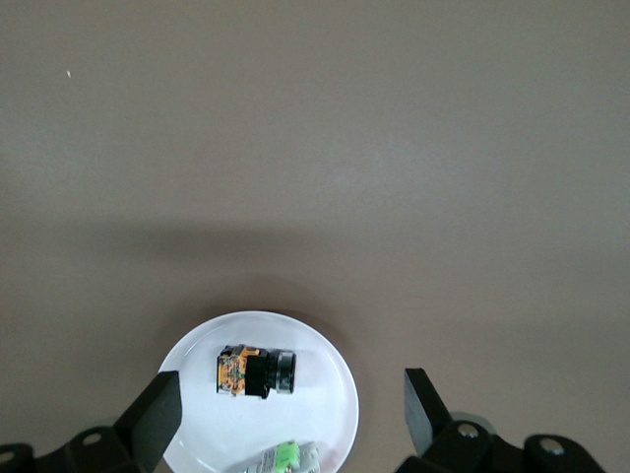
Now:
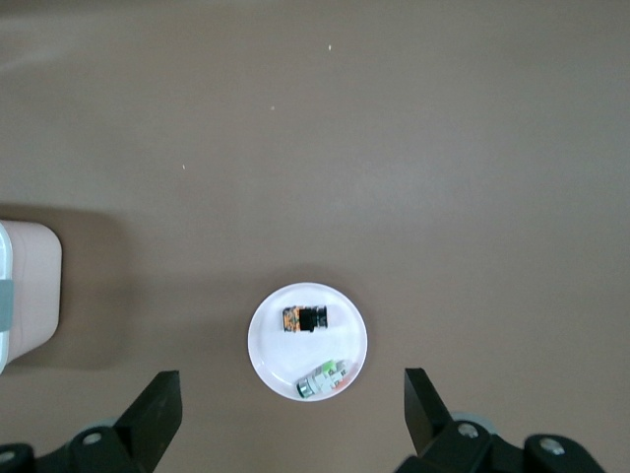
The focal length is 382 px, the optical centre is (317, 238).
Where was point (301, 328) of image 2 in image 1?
[247, 391]
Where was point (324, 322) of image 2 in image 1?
[288, 384]
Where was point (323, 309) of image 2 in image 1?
[289, 360]
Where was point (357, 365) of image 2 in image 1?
[337, 454]
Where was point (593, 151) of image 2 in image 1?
out of view
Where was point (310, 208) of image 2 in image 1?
[283, 181]
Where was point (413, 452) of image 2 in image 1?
on the gripper
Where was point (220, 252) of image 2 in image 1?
[118, 242]
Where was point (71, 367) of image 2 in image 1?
out of view
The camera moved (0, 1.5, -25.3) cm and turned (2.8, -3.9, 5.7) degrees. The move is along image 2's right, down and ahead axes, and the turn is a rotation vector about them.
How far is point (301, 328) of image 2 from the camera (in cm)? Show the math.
Same point in image 1: (247, 391)
Lens distortion: small
Without the rotation = (247, 391) rotated by (-2.8, 3.9, -5.7) degrees = (289, 417)
Parallax in y = 417 - 328 = 89 px
Pixels from centre = 417 - 238 = 179 px
Depth = (focal length · move down - pixels from centre · move ahead) / parallax = (382 · 1.5 - 179 · (-25.3)) / 89 = (573 - (-4528.7)) / 89 = 5101.7 / 89 = 57.3 cm
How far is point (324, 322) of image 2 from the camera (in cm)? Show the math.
Same point in image 1: (288, 384)
Lens distortion: small
Without the rotation = (288, 384) rotated by (-2.8, 3.9, -5.7) degrees = (330, 406)
Parallax in y = 406 - 322 = 84 px
Pixels from centre = 406 - 238 = 168 px
Depth = (focal length · move down - pixels from centre · move ahead) / parallax = (382 · 1.5 - 168 · (-25.3)) / 84 = (573 - (-4250.4)) / 84 = 4823.4 / 84 = 57.4 cm
